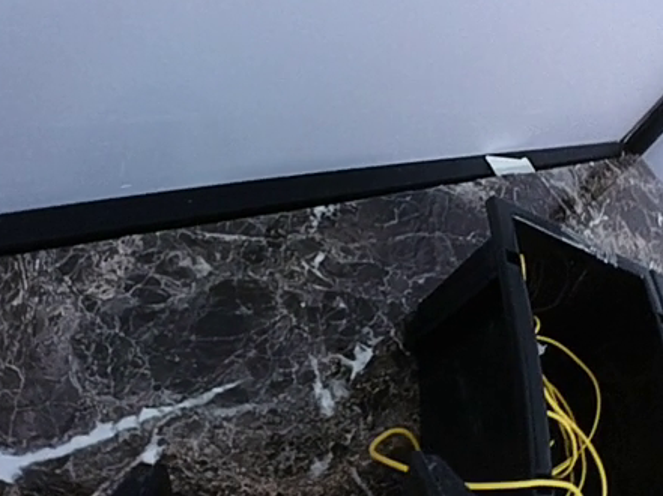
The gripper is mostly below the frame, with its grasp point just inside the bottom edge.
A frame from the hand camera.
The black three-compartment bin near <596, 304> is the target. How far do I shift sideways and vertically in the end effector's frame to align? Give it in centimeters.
right by 16.9, down by 5.6
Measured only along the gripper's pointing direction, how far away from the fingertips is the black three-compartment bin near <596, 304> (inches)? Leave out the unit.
5.4
